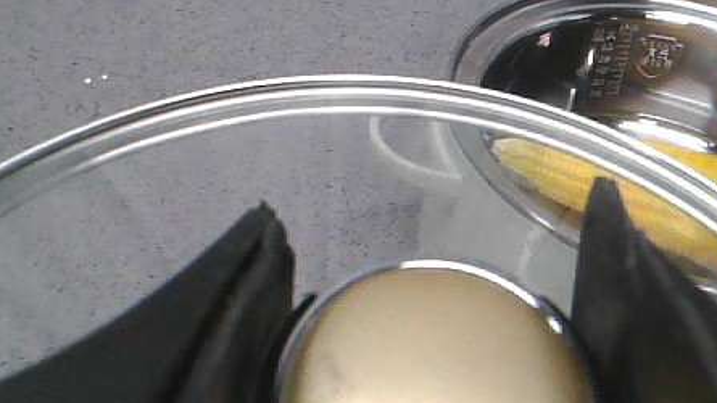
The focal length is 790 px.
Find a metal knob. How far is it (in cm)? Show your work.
Pixel: (437, 394)
Edge pixels: (269, 386), (595, 386)
Apparent size = 595 - 269 = 326 px
Physical size ~ 4.0 cm
Depth = focal length * physical size / apparent size = 790 * 4.0 / 326 = 9.7 cm
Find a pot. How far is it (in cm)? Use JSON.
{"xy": [675, 83], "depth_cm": 49.2}
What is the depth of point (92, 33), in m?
0.622
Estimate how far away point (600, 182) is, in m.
0.129
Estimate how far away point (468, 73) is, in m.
0.392
